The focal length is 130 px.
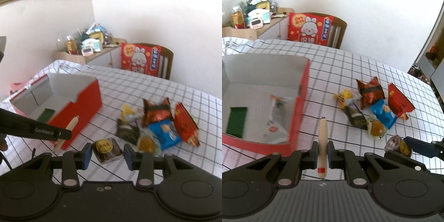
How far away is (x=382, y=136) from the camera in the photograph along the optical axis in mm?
310

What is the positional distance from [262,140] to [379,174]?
257 millimetres

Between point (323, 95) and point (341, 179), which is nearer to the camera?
point (341, 179)

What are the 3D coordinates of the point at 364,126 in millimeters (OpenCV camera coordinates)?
(80, 39, 310)

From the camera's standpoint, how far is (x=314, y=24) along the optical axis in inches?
31.84

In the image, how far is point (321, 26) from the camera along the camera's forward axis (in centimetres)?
83.5

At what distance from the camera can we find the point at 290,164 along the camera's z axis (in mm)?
75

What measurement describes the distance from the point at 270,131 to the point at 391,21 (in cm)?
118.9

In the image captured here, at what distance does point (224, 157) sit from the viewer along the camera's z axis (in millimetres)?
196

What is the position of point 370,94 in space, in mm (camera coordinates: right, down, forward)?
(105, -46, 344)

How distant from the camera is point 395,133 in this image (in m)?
0.335

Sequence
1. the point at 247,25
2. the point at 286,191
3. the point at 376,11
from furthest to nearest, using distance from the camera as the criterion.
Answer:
the point at 376,11 → the point at 247,25 → the point at 286,191

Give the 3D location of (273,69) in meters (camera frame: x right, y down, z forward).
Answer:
(-0.152, -0.108, 0.293)

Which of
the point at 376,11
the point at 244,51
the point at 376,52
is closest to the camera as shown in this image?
the point at 244,51

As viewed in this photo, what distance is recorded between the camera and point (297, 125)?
234mm

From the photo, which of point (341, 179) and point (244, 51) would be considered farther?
point (244, 51)

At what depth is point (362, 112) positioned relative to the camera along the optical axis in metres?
0.321

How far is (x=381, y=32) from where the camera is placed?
924mm

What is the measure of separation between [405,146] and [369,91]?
8.67 inches

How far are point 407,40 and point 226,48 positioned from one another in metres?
1.361

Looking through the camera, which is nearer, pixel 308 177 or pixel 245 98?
pixel 308 177

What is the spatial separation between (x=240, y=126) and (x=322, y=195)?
28.6cm

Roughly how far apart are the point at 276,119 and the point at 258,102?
111mm
